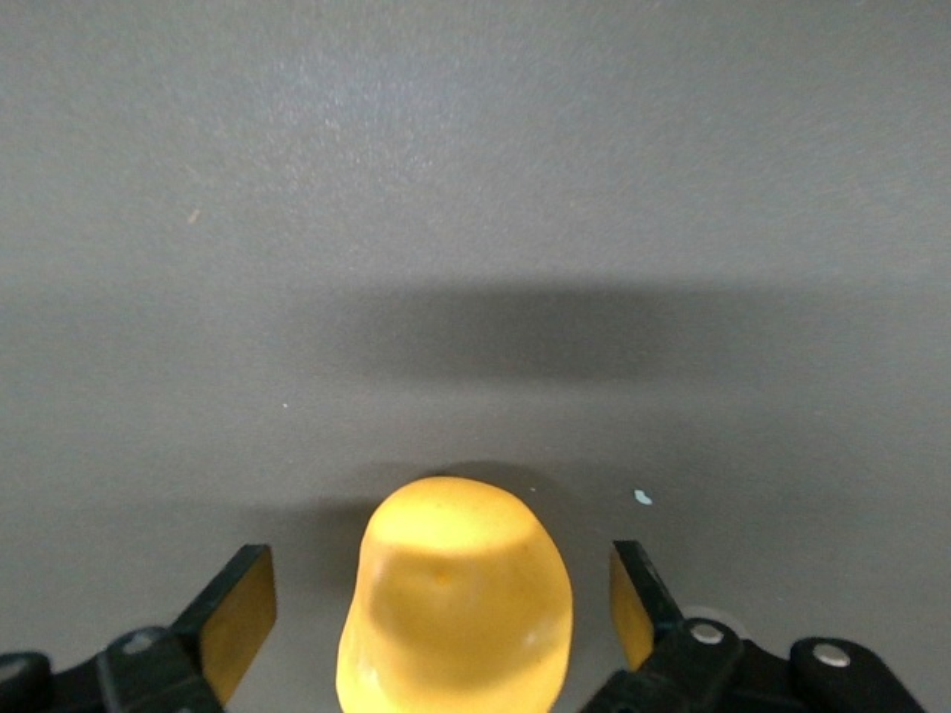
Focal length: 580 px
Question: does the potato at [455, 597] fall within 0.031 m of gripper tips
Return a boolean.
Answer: True

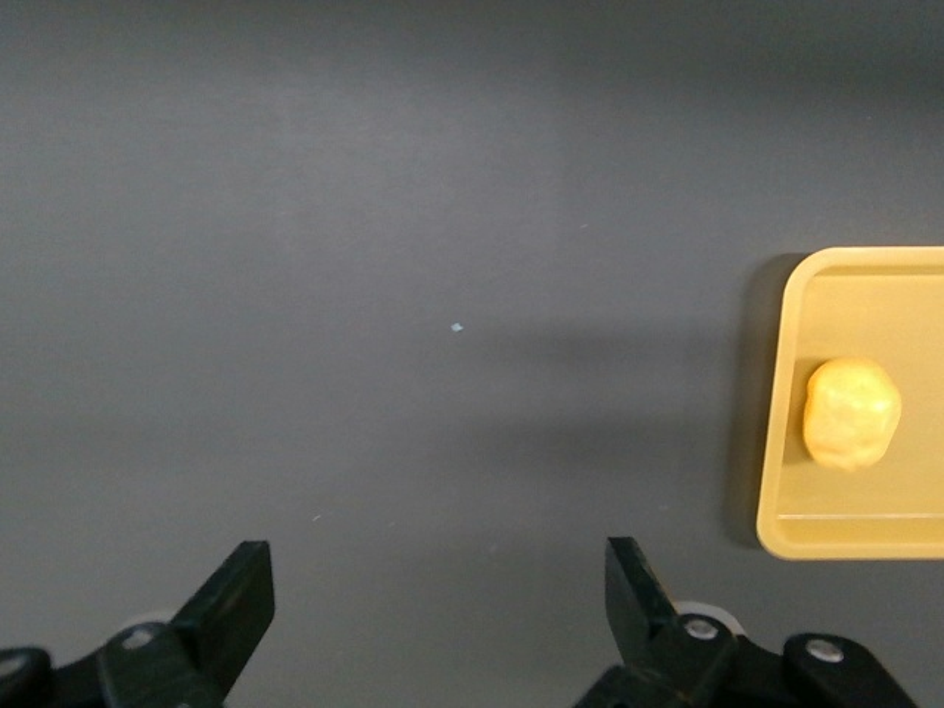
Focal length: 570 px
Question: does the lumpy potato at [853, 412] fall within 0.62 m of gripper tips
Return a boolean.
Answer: True

